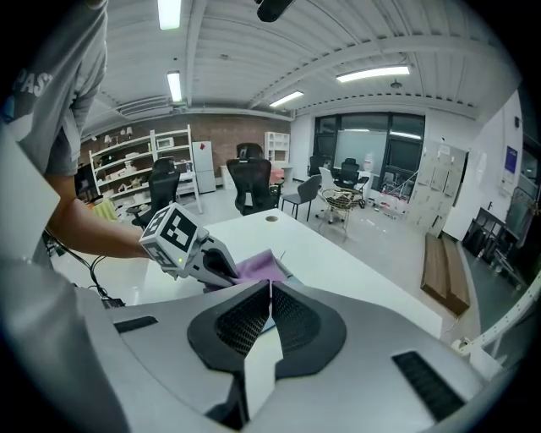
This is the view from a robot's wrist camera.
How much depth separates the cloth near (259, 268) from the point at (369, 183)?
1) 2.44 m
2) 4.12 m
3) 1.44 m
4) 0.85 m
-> 1)
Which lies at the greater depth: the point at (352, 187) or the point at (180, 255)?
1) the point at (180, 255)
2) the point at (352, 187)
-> 2)
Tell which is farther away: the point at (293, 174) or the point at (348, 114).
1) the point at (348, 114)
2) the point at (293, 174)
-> 2)
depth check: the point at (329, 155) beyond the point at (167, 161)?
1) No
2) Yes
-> 2)
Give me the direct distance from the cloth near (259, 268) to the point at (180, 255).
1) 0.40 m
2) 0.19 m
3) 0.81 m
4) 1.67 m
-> 2)
